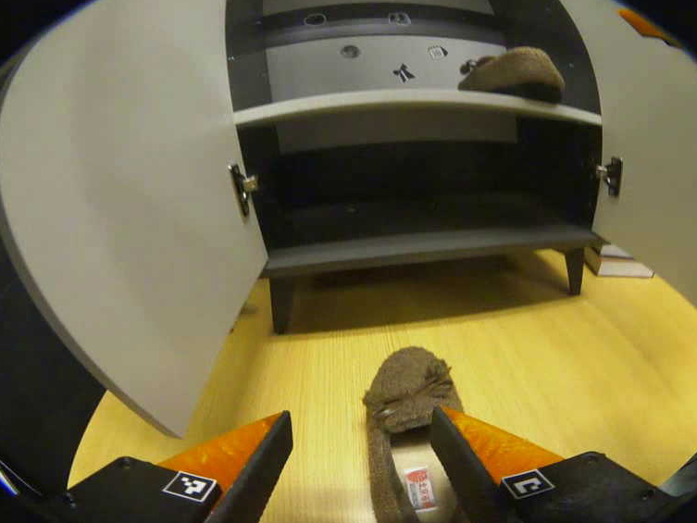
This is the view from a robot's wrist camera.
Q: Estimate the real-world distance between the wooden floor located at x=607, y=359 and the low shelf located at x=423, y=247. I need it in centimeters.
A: 27.0
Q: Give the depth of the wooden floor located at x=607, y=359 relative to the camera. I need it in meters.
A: 0.222
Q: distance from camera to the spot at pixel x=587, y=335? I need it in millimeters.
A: 264
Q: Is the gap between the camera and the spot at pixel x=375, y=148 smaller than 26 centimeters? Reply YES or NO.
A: NO.
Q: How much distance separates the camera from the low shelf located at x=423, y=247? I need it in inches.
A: 12.1
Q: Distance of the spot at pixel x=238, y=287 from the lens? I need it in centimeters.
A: 25.3
